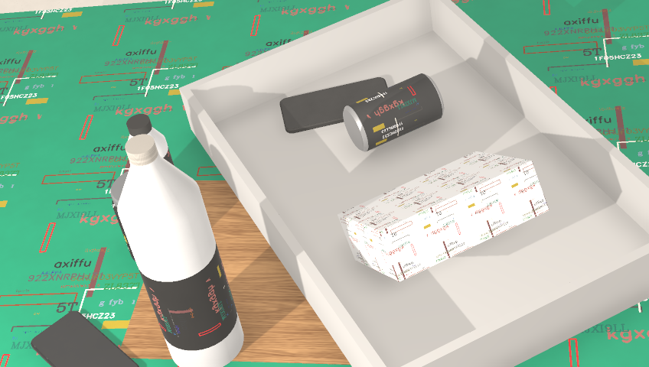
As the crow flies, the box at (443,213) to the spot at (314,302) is 0.19m.
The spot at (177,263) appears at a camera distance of 1.26m.
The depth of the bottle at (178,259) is 1.25m.
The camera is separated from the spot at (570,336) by 1.34m.
